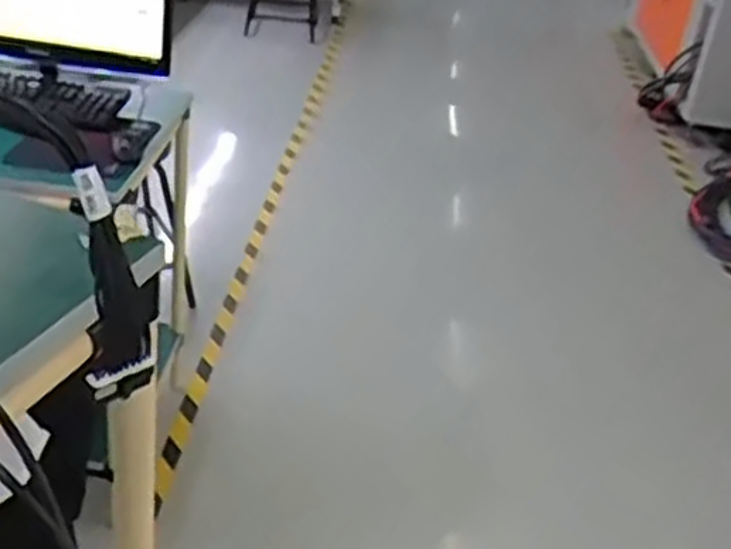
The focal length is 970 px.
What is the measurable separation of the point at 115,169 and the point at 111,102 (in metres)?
0.23

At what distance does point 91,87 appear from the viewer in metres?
1.64

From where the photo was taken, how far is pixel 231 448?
2.15m

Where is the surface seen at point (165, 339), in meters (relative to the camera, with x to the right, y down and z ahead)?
(-0.427, 0.139, 2.025)

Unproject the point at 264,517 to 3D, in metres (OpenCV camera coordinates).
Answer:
(-0.231, 0.550, 2.177)

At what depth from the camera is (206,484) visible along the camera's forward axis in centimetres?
212.3

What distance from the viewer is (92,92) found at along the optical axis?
162.8 cm

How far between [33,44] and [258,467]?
105.9 centimetres

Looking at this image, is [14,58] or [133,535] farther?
[14,58]

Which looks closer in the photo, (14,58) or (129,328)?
(129,328)

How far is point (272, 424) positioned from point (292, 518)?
21.9 cm

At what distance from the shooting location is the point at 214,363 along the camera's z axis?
224.4 cm

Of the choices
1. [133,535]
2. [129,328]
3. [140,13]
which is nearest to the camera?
[129,328]

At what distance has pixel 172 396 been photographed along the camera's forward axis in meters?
2.05

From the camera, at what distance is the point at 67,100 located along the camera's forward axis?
63.31 inches

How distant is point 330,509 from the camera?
2.21 metres

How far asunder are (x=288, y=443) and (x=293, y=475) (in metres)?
0.08

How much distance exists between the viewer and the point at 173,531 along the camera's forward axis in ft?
6.90

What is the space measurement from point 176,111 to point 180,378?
62.8 cm

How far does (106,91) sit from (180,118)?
14.4 cm

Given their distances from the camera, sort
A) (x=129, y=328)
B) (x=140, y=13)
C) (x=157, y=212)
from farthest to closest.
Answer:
(x=157, y=212), (x=140, y=13), (x=129, y=328)

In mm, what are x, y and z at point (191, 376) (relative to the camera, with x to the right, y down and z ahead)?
(-389, 228, 2136)
